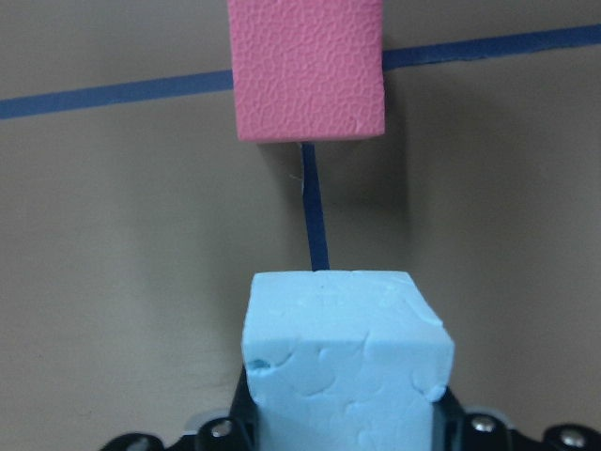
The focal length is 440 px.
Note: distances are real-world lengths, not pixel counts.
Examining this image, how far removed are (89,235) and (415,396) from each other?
0.19 m

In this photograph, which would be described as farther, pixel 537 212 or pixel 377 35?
pixel 537 212

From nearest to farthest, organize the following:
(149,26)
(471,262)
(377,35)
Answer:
(377,35) → (149,26) → (471,262)

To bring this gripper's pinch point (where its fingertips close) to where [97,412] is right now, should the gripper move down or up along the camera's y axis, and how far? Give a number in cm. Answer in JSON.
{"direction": "down", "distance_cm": 5.3}

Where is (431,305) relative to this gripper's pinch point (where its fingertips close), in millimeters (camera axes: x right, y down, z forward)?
(61, -12, 90)

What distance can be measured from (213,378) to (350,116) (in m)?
0.17

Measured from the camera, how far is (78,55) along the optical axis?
0.23m

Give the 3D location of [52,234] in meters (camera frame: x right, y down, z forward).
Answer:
(-0.139, 0.004, 0.241)

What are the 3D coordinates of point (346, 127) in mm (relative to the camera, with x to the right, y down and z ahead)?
(17, -40, 175)

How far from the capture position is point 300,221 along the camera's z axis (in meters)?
0.24

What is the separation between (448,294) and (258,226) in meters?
0.12

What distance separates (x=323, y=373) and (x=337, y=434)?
0.02 metres

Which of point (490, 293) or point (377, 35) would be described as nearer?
point (377, 35)

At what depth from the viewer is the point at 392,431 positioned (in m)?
0.11

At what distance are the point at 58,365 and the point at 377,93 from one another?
0.23 m

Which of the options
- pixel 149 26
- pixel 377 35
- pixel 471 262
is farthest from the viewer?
pixel 471 262

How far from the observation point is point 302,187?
0.24 m

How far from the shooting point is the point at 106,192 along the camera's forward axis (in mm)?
238

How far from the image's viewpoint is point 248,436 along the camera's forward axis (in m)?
0.11

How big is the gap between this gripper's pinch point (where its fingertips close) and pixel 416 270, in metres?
0.11

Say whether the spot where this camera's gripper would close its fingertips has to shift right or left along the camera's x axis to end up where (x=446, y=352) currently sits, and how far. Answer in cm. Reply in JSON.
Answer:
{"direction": "right", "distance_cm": 3.0}

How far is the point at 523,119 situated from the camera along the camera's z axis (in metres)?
0.23

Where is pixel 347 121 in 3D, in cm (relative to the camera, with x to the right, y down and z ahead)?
(1.8, -4.2, 17.5)

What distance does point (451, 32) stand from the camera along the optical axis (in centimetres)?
22.7

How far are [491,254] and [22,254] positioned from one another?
26.3cm

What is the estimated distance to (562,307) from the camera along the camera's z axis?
0.25 meters
